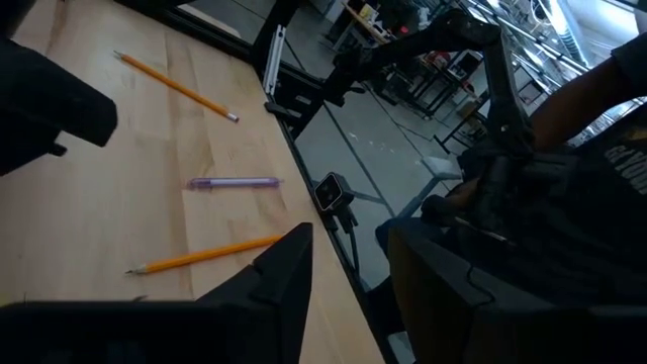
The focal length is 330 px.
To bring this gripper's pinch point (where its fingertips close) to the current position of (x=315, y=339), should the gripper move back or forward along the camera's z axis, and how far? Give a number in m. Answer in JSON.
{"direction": "forward", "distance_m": 0.220}

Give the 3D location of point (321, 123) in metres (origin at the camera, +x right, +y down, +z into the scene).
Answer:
(-0.035, -0.599, 3.181)

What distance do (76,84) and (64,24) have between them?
0.43m

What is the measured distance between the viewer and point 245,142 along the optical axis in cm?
51.0

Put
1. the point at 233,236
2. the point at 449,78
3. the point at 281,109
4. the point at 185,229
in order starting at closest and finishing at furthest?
1. the point at 185,229
2. the point at 233,236
3. the point at 281,109
4. the point at 449,78

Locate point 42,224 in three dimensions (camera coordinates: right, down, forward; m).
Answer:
(-0.220, 0.031, 0.252)

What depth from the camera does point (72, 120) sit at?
0.453ft

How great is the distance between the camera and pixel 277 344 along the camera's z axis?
0.06m

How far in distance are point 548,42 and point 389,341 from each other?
546.8 centimetres

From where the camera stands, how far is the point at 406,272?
8.7cm

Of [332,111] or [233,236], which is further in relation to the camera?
[332,111]

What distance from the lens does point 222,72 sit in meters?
0.64

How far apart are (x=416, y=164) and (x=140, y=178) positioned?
3889 mm

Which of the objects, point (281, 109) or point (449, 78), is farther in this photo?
point (449, 78)

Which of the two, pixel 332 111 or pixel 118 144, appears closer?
pixel 118 144

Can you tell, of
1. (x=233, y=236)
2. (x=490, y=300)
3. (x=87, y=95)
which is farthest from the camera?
(x=233, y=236)

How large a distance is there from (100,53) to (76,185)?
25.8cm

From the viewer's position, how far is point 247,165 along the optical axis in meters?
0.47

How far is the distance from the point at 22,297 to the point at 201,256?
128 mm

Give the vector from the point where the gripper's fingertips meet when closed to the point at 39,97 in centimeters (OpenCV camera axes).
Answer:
(-11.9, -5.3, 1.4)

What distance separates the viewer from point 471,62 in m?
4.65

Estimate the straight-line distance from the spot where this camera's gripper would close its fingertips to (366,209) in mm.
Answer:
2367

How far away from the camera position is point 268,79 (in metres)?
0.71

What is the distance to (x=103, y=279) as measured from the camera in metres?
0.25

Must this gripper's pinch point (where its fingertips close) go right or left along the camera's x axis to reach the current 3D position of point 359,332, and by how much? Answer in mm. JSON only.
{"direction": "right", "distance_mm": 28}

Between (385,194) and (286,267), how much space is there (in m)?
2.82

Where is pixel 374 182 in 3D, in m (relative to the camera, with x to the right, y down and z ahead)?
(0.434, -0.028, 2.909)
